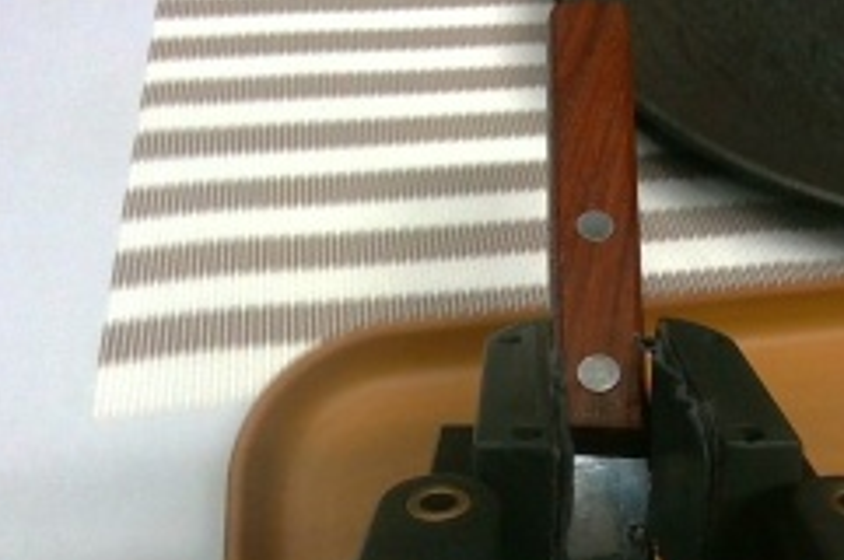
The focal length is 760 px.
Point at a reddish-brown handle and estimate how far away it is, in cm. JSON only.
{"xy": [590, 89], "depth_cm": 12.3}
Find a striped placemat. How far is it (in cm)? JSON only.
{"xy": [337, 197], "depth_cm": 20.7}
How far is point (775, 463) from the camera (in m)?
0.08
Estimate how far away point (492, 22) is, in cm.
25.5
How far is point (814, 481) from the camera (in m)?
0.08
